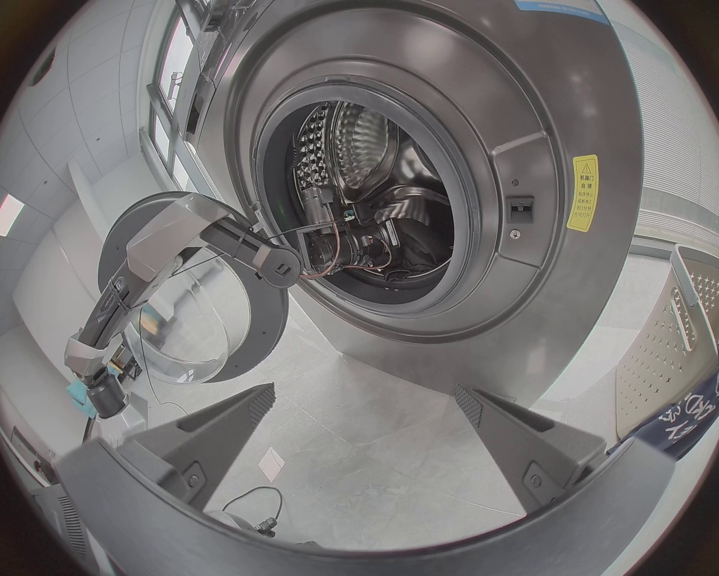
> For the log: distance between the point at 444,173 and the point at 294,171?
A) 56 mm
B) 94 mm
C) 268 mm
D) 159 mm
C
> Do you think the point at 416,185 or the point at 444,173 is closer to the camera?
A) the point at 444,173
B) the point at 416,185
A
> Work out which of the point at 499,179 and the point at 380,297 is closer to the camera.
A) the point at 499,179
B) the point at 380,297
A
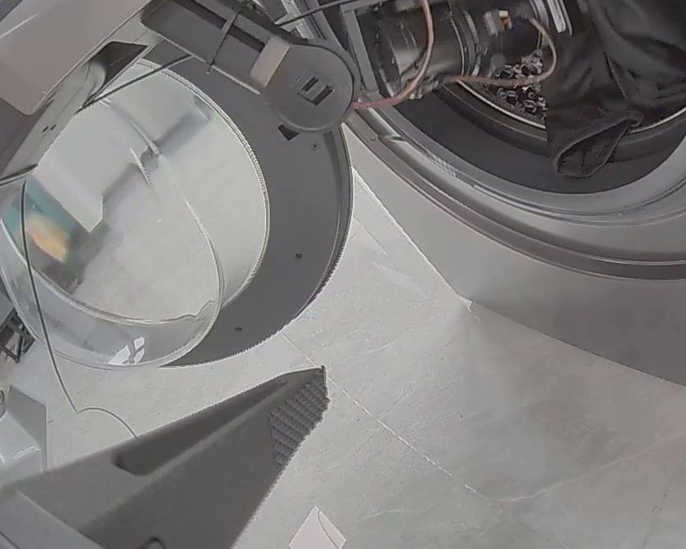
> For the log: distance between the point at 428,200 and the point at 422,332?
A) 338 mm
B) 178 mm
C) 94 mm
A
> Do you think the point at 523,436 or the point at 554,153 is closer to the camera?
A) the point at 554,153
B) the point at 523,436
A
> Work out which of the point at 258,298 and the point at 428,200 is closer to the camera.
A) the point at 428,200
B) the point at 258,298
A
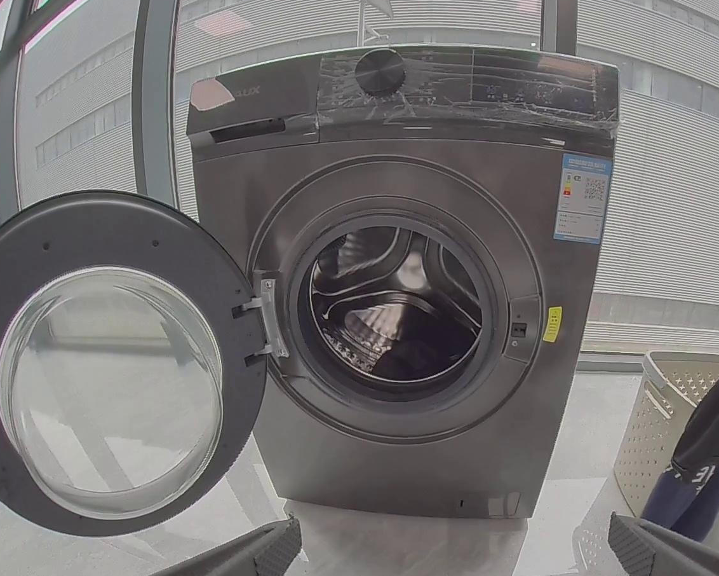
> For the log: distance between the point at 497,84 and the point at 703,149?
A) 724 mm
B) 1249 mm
B
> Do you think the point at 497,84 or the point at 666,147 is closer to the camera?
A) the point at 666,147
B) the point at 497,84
B
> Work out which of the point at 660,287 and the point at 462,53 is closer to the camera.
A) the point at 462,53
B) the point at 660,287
A
